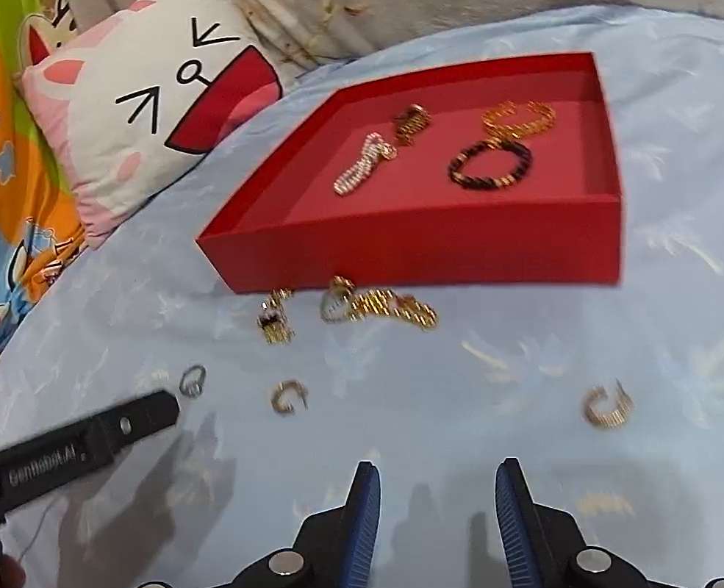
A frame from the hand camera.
### From where this photo was taken, how far away is the cartoon-face pillow seen at <155, 98>? Round it.
0.53 meters

### With the red tray seen at <434, 245> as zero, what's the depth of the surface at <90, 312>? Round it.
0.19 meters

### Let me know the depth of the surface at <384, 241>. Round it.
0.23 meters

### please estimate depth for the surface at <606, 439>
Round it.
0.14 meters

### Please compute the straight-line distance between the surface at <162, 151> and the cartoon-face pillow seen at <155, 98>. Round it.
0.08 meters

